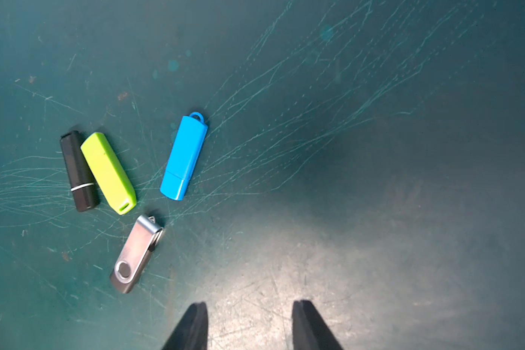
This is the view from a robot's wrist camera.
Checking alignment with the green flash drive located at (98, 152): does the arm go left or right?
=> left
How much reach is still needed along the approach axis to get level with the blue usb flash drive located at (193, 128) in cm?
=> about 9.7 cm
The gripper needs to line up with the blue usb flash drive located at (193, 128); what side-to-side move does that take in cm?
=> 3.4 cm to the left
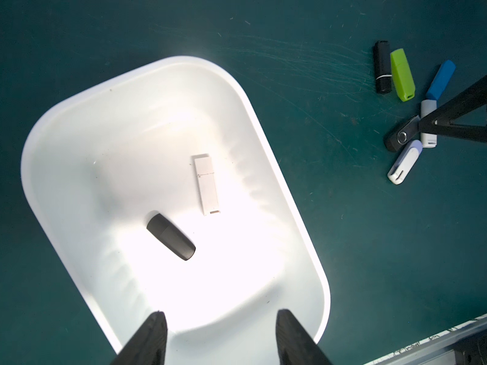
Checking alignment with the blue drive located at (448, 66): does the arm go left or right?
=> right
How much reach is still needed along the approach axis to get level with the blue drive located at (448, 66) in cm?
=> about 24.4 cm
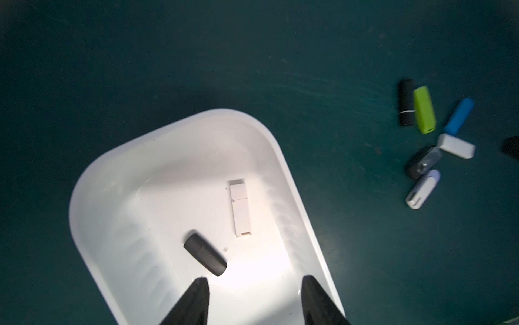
Checking alignment with the blue drive located at (465, 105): does the arm go left or right?
=> right
How much reach is still needed along the approach axis to get level with the shallow white plastic storage box located at (150, 193) in cm?
=> about 9.6 cm
